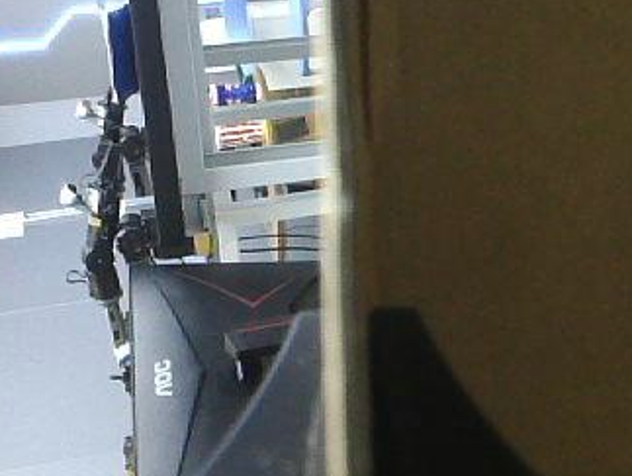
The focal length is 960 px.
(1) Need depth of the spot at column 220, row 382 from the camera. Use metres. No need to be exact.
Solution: 1.6 metres.
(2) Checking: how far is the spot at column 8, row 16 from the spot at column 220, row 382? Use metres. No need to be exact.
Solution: 4.1 metres.
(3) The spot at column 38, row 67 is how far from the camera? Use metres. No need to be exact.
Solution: 5.3 metres.
